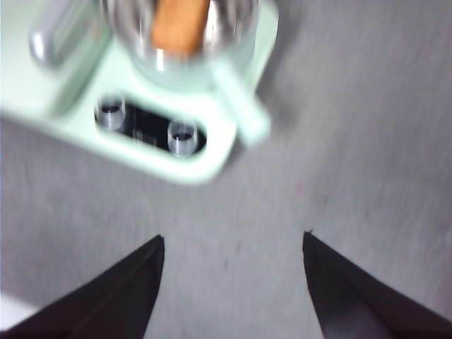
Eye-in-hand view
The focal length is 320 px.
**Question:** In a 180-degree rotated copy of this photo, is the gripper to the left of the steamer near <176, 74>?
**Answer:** yes

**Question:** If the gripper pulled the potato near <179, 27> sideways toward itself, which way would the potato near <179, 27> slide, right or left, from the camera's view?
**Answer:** right

